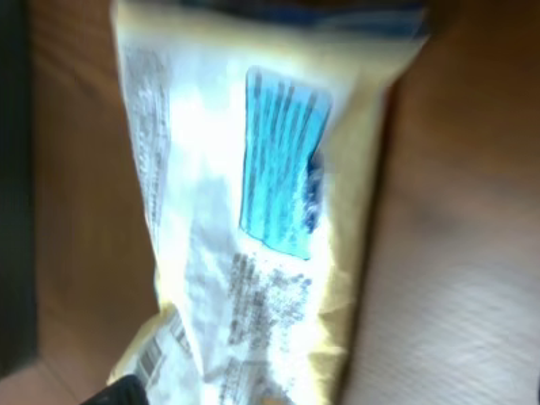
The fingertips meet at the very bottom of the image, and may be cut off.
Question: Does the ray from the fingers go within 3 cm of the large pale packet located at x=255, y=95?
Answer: Nope.

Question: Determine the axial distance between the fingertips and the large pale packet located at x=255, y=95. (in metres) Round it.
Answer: It's 0.07 m.

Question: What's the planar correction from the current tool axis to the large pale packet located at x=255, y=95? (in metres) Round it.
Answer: You'd move 0.02 m left and 0.06 m up.

